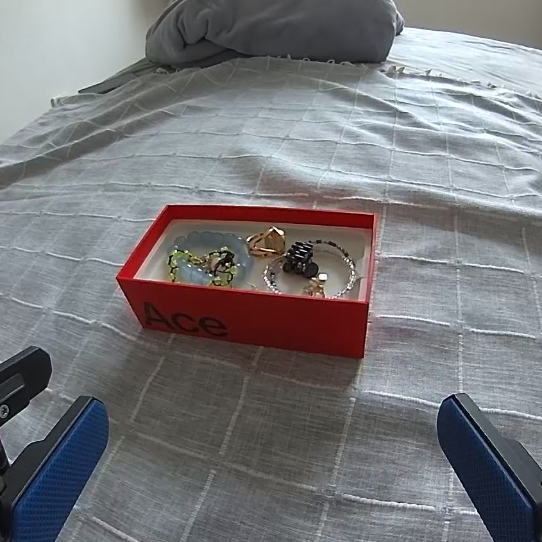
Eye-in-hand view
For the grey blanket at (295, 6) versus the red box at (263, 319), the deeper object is the grey blanket.
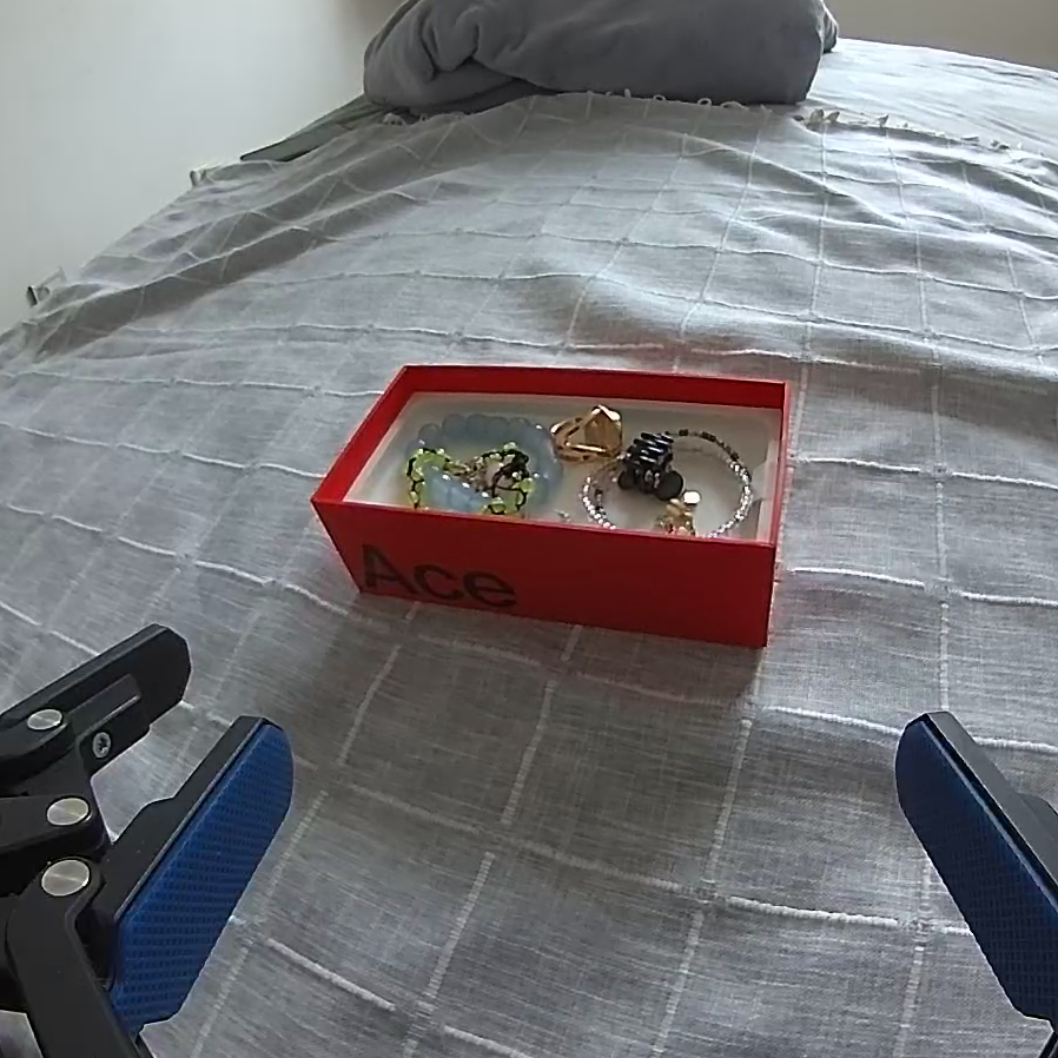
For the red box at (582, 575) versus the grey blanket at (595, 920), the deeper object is the red box.
